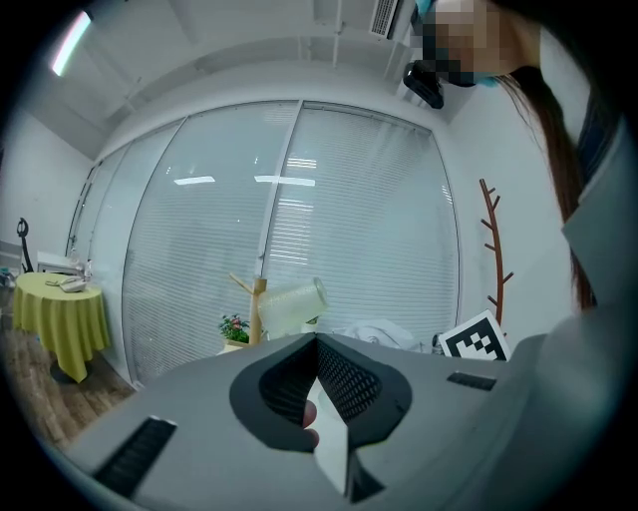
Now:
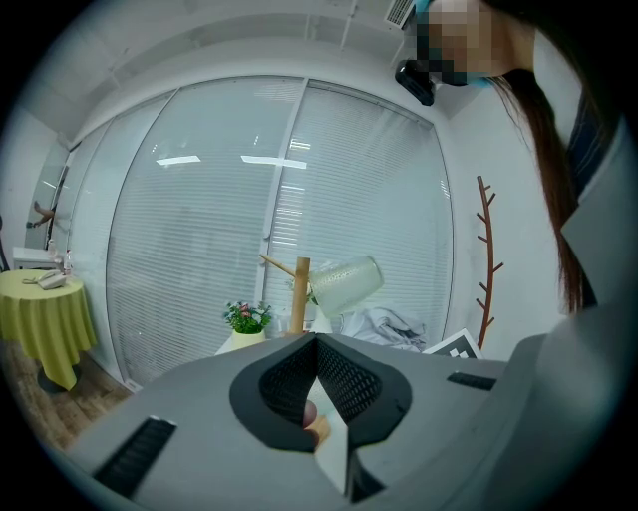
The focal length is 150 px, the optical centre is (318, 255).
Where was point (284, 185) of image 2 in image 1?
[281, 201]
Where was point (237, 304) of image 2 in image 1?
[231, 317]
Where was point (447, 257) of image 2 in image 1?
[455, 270]
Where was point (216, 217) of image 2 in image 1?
[222, 233]
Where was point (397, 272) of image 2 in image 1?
[396, 287]
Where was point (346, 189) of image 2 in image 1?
[342, 203]
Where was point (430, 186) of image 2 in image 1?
[433, 194]
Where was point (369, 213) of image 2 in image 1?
[365, 226]
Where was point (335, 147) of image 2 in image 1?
[332, 163]
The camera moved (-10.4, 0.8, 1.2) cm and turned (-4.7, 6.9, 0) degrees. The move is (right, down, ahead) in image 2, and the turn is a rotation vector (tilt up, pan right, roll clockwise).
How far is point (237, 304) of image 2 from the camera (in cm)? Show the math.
Same point in image 1: (231, 317)
Lens distortion: too large to triangulate
Estimated depth ≈ 47.7 cm
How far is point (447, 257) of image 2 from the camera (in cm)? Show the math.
Same point in image 1: (455, 270)
Lens distortion: too large to triangulate
Estimated depth ≈ 75.9 cm
